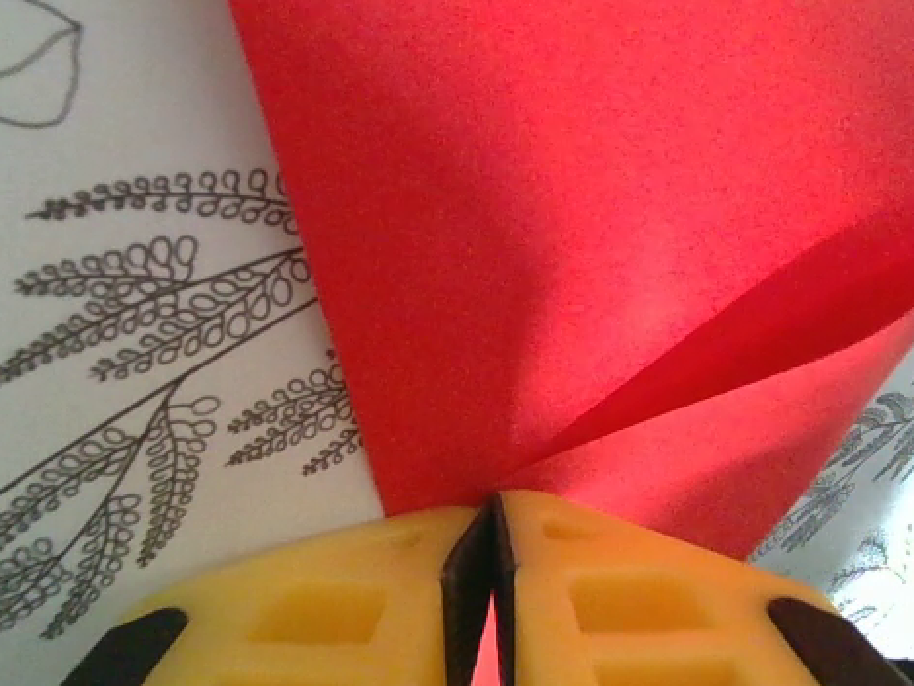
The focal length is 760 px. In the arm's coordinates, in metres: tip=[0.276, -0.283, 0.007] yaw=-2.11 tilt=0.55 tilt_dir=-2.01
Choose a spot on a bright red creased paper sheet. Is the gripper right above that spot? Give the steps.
Bright red creased paper sheet: at (631, 57)
Where the gripper would land: (472, 522)
Error right in the picture ≈ 0.018 m
Error up in the picture ≈ 0.055 m
Picture right, in the arm's axes = (cos(yaw), sin(yaw)) = (cos(-2.11), sin(-2.11)) = (-0.513, -0.858)
Picture up, in the arm's axes = (-sin(yaw), cos(yaw)) = (0.858, -0.513)
Move = error right * picture right + error up * picture up = 0.018 * (-0.513, -0.858) + 0.055 * (0.858, -0.513) = (0.038, -0.044) m
Goal = tip + move = (0.276, -0.283) + (0.038, -0.044) = (0.314, -0.327) m
Length of the move = sqrt(0.038^2 + (-0.044)^2) = 0.058 m
Lined up (within 0.02 m)? 0.058 >= 0.02, so no
